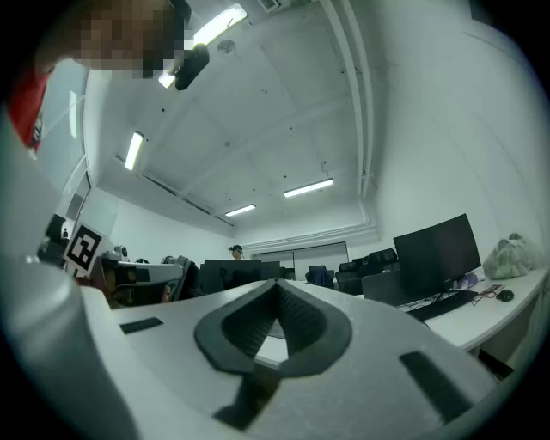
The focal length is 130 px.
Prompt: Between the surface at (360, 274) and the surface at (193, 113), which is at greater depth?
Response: the surface at (360, 274)

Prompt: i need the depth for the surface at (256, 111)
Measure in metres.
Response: 1.78 metres

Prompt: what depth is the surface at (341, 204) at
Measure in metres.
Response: 3.69 metres

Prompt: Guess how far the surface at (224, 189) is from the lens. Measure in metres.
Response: 3.76 metres

